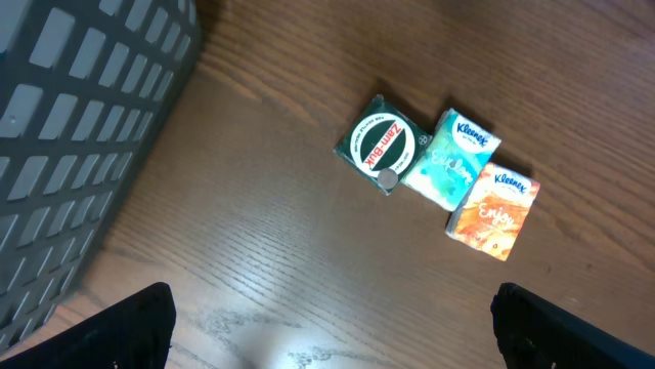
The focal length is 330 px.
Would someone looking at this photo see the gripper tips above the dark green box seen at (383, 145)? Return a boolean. false
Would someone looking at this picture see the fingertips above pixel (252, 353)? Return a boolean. true
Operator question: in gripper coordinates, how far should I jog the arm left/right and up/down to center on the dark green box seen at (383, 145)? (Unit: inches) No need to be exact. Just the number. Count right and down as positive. 2, 1
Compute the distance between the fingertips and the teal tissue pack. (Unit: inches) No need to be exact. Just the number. 8
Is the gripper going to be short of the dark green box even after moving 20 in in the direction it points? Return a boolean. false
